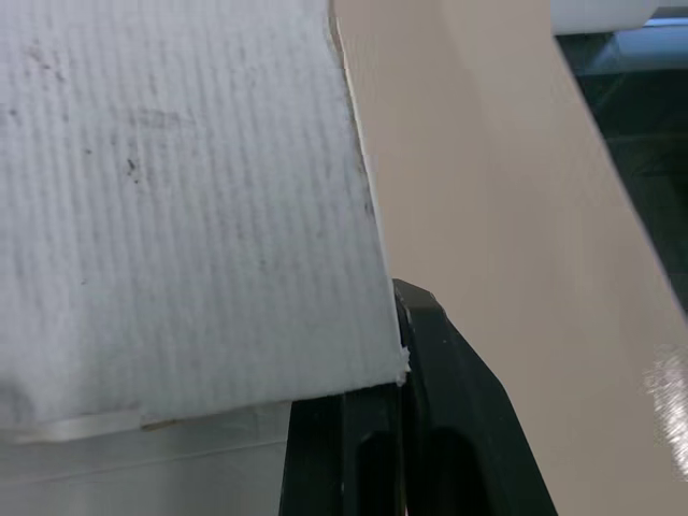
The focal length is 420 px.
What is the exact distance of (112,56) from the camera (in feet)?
0.20

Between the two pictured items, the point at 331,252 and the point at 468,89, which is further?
the point at 468,89

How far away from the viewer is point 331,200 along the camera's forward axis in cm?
6.1

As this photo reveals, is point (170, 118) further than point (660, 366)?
No

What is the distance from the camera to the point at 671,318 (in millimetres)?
168

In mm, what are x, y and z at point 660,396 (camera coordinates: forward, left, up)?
(157, -117, -50)

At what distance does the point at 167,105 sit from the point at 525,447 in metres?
0.07

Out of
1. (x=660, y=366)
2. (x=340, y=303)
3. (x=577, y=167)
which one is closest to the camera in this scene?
(x=340, y=303)

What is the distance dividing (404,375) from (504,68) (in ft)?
0.66

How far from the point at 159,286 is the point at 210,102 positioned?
27 millimetres

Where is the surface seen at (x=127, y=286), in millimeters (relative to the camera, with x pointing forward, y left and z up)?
(59, 30, -3)

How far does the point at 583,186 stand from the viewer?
0.623ft

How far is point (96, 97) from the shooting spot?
0.06 meters

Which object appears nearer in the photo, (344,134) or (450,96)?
(344,134)

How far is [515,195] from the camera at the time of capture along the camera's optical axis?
18.6cm

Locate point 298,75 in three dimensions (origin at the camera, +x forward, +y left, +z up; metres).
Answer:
(0.062, 0.007, 0.027)

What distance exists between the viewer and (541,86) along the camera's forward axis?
210mm

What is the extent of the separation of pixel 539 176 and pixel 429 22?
0.10 meters

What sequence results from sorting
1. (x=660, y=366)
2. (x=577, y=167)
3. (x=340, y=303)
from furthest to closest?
(x=577, y=167), (x=660, y=366), (x=340, y=303)

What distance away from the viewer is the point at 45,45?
0.202 feet

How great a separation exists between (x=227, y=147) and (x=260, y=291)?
0.02m

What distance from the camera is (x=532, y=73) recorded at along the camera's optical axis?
21.2 cm

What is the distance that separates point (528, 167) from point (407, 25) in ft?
0.32
